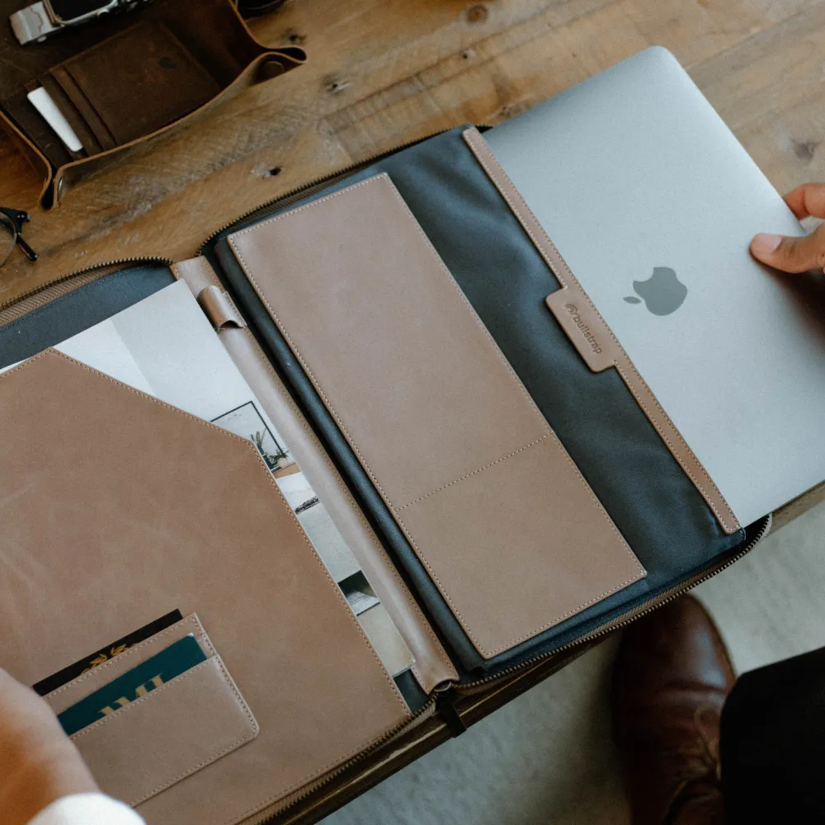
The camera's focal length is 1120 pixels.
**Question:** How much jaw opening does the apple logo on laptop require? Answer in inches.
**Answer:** 1.6 in

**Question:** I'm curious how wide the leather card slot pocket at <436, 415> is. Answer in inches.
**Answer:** 4.4 in

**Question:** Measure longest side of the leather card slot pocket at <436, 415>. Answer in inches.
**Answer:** 12.1 in

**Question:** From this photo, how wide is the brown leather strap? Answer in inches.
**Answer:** 0.9 in

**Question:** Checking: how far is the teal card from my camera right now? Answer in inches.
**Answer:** 25.7 in

